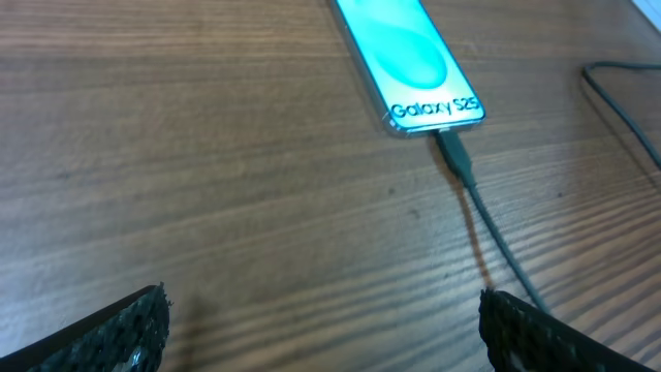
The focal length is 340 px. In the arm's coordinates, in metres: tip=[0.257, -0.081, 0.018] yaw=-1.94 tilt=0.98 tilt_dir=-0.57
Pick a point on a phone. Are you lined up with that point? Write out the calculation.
Phone: at (426, 99)
Where the gripper would land if lowered vertically: (300, 319)
Error right in the image ≈ 0.066 m
Error up in the image ≈ 0.121 m
Image right, in the arm's axes = (cos(yaw), sin(yaw)) = (cos(-1.94), sin(-1.94)) = (-0.361, -0.933)
Image up, in the arm's axes = (-sin(yaw), cos(yaw)) = (0.933, -0.361)
Move = error right × image right + error up × image up = 0.066 × (-0.361, -0.933) + 0.121 × (0.933, -0.361) = (0.089, -0.105) m
Target = tip + move = (0.257, -0.081) + (0.089, -0.105) = (0.346, -0.186) m
Distance to move = √(0.089² + (-0.105)²) = 0.138 m
Lined up (within 0.02 m)? 0.138 ≥ 0.02, so no
